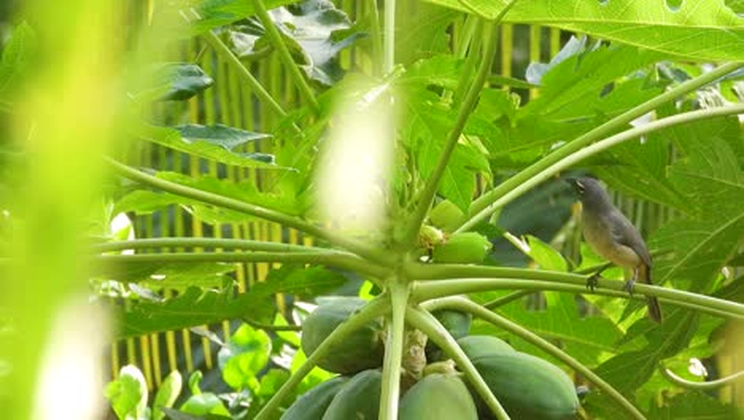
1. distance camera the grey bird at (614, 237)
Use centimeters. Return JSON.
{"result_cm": 228.2}
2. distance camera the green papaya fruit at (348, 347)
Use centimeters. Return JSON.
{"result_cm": 198.9}
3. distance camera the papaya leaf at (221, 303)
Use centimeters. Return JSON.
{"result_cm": 219.6}
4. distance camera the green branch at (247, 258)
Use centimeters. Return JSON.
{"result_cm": 191.6}
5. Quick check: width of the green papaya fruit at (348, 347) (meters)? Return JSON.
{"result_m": 0.104}
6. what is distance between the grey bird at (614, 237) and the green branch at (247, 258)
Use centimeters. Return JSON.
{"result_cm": 59.8}
